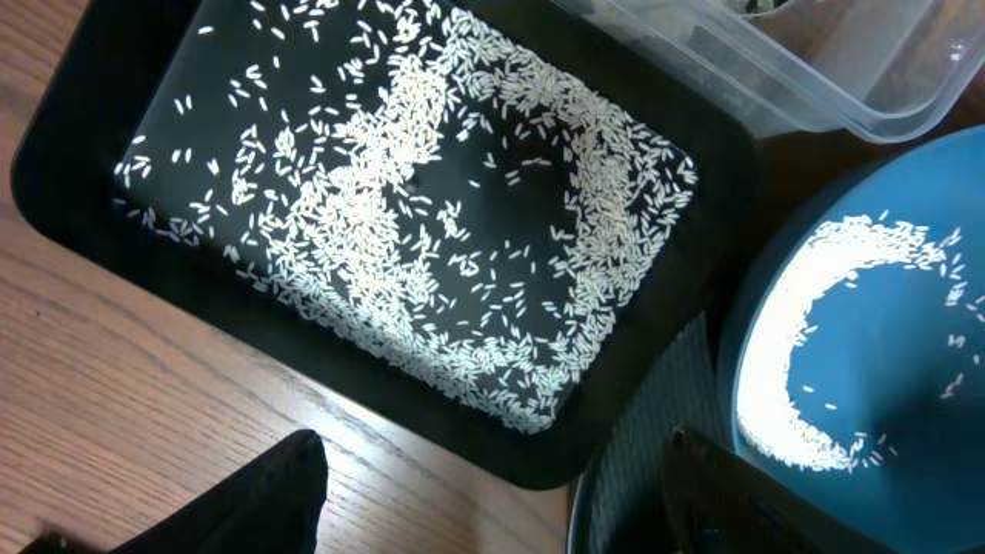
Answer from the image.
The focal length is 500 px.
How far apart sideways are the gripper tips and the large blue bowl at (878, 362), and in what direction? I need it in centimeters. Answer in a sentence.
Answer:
The sideways correction needed to align the end effector with the large blue bowl at (878, 362) is 20.3cm to the right.
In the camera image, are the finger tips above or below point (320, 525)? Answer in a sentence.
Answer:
In the camera image, the finger tips are above point (320, 525).
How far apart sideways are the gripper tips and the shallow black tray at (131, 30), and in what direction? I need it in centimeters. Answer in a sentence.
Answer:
The sideways correction needed to align the end effector with the shallow black tray at (131, 30) is 15.6cm to the left.
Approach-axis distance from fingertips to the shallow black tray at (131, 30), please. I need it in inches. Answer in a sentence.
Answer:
The shallow black tray at (131, 30) lies ahead of the gripper tips, along the gripper axis, by 6.5in.
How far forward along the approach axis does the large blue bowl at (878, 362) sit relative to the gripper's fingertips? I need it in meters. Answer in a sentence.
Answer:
The approach-axis offset between the TCP and the large blue bowl at (878, 362) is 0.146m.
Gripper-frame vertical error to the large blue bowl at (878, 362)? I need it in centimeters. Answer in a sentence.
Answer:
For the arm to point straight at the large blue bowl at (878, 362), its up/down shift in gripper coordinates is 8.4cm down.
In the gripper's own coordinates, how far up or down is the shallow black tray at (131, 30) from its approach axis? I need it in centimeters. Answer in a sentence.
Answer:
The TCP, moving up or down in the gripper's own frame to center on the shallow black tray at (131, 30), needs to go 7.4cm up.
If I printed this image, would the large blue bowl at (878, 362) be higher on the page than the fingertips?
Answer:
Yes.
